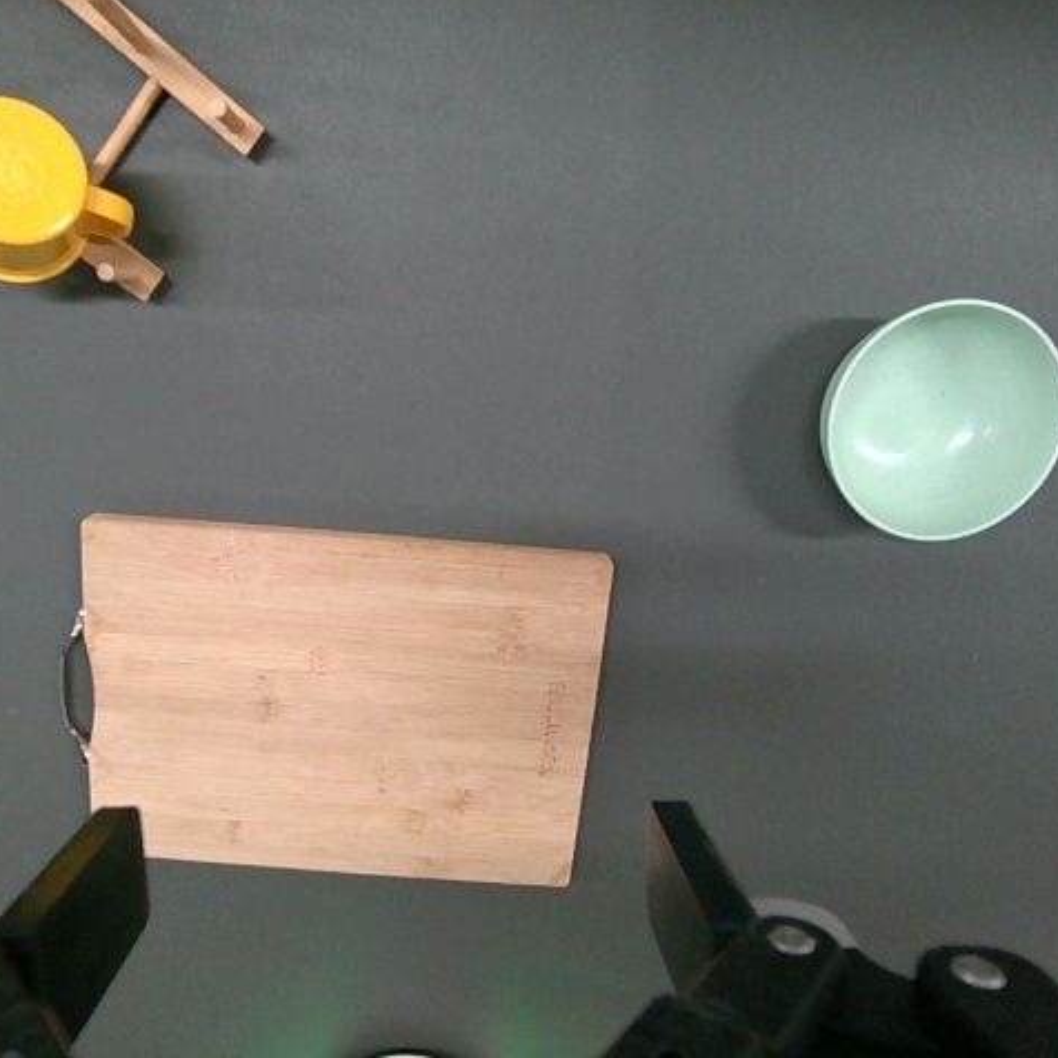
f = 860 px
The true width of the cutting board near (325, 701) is 323 millimeters.
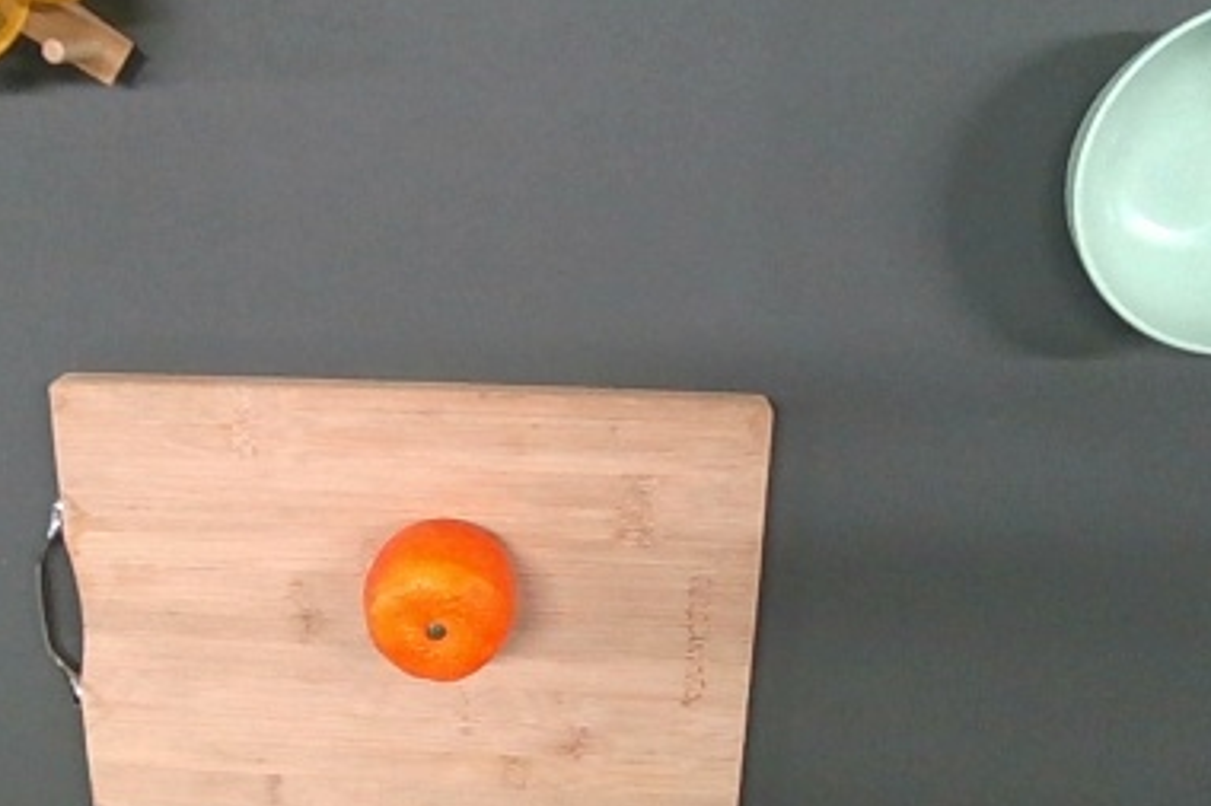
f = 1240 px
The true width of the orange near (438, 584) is 66 millimeters.
